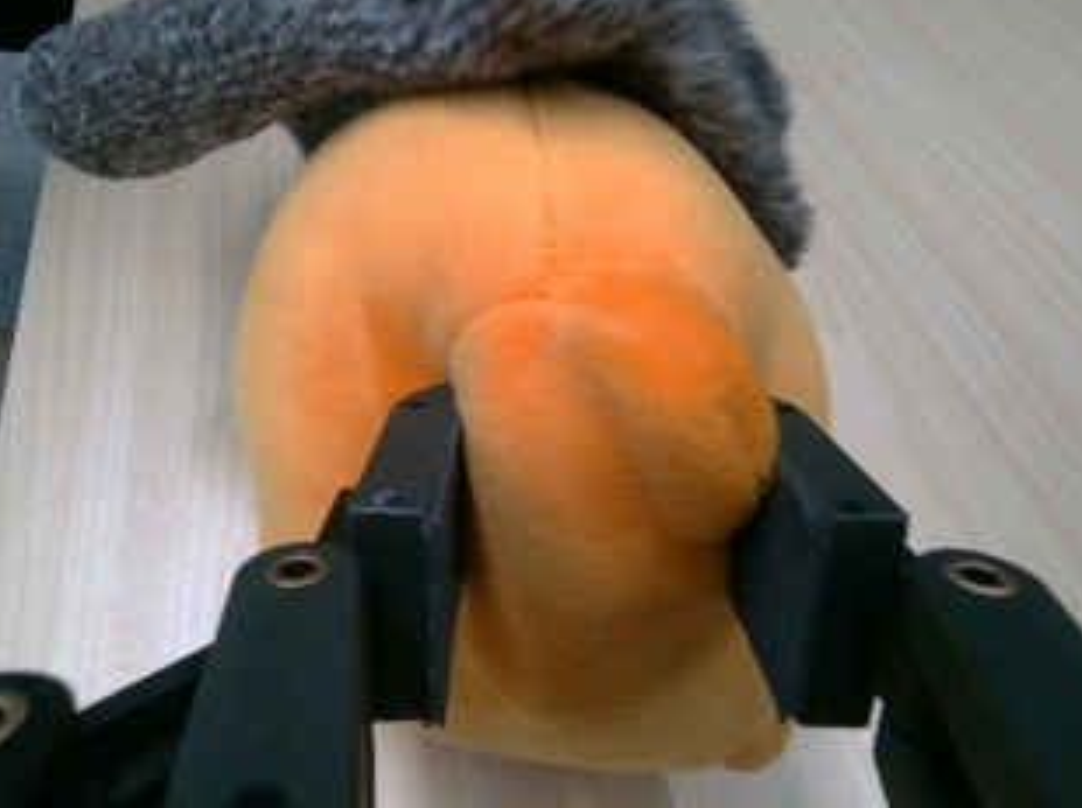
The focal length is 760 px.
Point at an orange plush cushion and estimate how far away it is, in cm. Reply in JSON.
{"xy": [516, 253], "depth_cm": 8.6}
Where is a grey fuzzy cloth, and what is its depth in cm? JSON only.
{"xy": [253, 47], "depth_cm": 12.9}
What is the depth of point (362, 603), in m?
0.063
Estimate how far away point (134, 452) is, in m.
0.207
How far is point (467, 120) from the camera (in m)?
0.109
